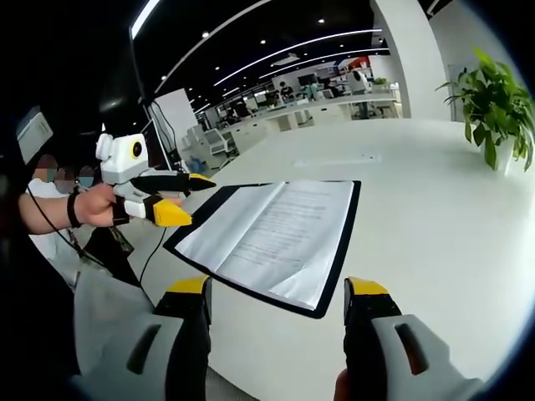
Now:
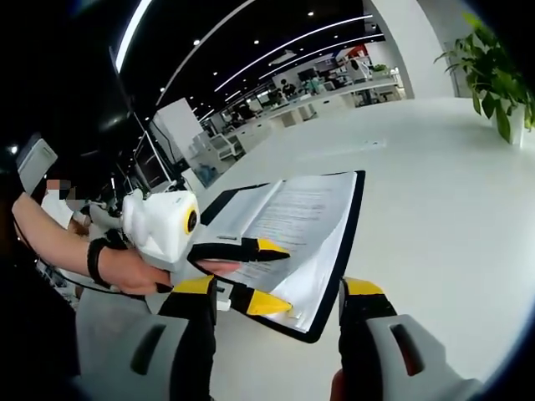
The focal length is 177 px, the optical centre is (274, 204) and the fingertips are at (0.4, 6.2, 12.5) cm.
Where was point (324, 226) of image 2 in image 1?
[326, 224]
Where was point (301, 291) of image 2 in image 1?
[304, 280]
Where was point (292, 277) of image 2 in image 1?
[296, 267]
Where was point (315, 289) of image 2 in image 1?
[318, 276]
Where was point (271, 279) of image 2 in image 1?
[277, 267]
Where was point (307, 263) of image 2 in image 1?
[310, 255]
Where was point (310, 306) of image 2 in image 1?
[313, 290]
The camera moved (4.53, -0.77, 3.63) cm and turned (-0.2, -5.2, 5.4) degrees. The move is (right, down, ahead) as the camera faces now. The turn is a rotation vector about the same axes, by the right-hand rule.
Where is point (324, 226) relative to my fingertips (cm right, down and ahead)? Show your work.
Match in image 1: (326, 224)
Lens distortion: small
Corrected for the turn = (326, 224) rotated by (0.2, 5.2, -5.4) degrees = (346, 218)
Shift in x = 346 - 324 = 22 px
Pixels from centre = 346 - 274 = 72 px
Depth = (focal length * move right - pixels from centre * move ahead) / shift = (177 * 4.53 - 72 * 3.63) / 22 = (801.81 - 261.36) / 22 = 540.45 / 22 = 24.6 cm
Right of the camera ~ 7.3 cm
Down from the camera ~ 3.2 cm
From the fingertips = (right, down, depth) - fingertips = (7.3, 3.2, 24.6) - (0.4, 6.2, 12.5) = (6.9, -3.0, 12.1) cm
Would closing now pinch that exact spot? no
